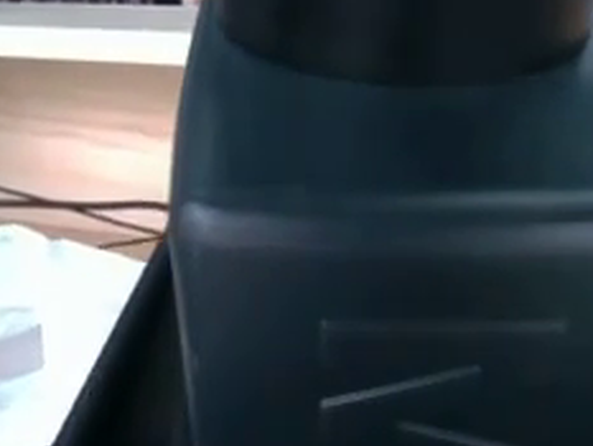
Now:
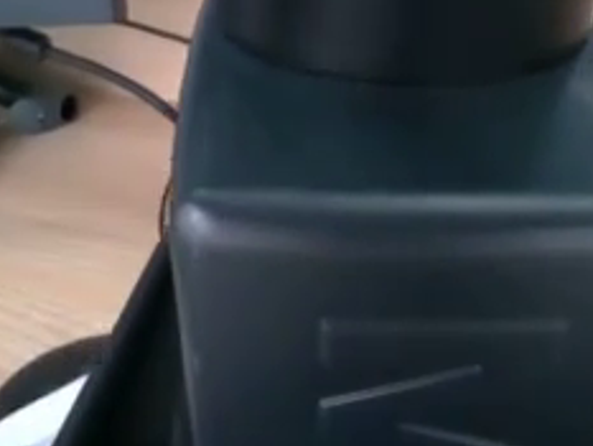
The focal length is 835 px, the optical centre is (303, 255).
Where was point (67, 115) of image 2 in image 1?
out of view
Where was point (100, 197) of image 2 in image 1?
out of view
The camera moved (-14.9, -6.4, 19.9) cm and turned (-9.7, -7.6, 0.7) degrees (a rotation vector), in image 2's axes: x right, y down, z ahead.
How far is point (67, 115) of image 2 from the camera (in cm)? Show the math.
Match in image 1: out of view, so can't triangulate
Depth ≈ 52.6 cm
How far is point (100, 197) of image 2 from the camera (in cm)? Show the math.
Match in image 1: out of view, so can't triangulate
Depth ≈ 43.7 cm
